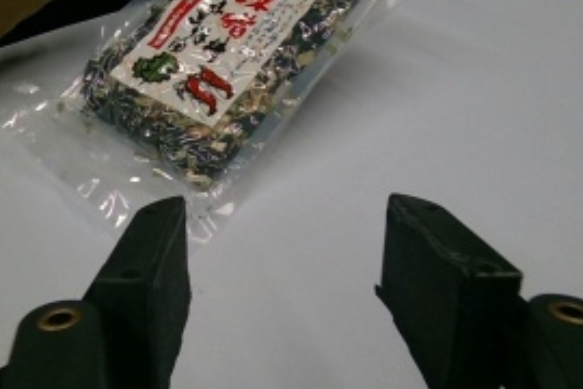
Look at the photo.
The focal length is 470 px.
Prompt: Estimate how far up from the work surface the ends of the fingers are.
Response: The tips are 104 mm up.

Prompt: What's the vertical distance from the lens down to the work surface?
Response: The camera is at 191 mm.

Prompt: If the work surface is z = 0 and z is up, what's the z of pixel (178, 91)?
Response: Its height is 27 mm.

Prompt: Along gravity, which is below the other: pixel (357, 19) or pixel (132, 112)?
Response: It's pixel (132, 112).

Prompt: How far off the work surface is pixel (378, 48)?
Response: Its height is 0 mm.

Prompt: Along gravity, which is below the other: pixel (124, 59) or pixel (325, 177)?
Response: It's pixel (325, 177).

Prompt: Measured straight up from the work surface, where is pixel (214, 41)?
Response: It's 43 mm up.

